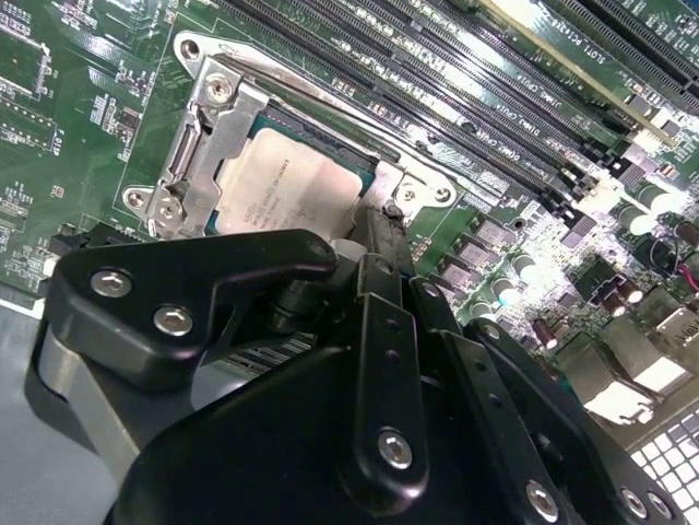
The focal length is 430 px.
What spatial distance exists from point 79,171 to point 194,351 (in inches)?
4.64

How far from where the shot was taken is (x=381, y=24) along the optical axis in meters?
0.127

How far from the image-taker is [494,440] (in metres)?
0.073

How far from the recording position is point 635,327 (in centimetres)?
17.5

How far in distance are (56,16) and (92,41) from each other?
0.011m

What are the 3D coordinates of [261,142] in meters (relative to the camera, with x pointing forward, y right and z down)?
(0.139, -0.028, -0.038)

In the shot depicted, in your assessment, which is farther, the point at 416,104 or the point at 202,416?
the point at 416,104

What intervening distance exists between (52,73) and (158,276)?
0.337 feet

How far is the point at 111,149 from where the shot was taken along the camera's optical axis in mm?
147

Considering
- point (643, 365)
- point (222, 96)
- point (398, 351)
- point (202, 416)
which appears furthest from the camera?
point (643, 365)

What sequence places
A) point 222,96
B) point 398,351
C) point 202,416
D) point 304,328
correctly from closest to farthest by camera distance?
point 202,416
point 398,351
point 304,328
point 222,96

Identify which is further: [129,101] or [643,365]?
[643,365]

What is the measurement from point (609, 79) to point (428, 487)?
13.5 centimetres

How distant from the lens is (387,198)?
15.1 centimetres

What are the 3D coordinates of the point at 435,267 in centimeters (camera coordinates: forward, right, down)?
(17.3, 3.5, 0.3)

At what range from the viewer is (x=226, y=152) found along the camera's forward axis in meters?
0.141

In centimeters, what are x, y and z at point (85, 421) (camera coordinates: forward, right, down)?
(6.9, -4.2, 2.6)

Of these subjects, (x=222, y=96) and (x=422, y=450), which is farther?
(x=222, y=96)

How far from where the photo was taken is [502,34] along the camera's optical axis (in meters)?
0.129

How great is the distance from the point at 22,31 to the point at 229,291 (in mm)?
113

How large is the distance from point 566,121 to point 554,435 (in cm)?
9.9

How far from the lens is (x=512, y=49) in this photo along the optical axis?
0.429 ft

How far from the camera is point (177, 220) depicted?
15.5 cm
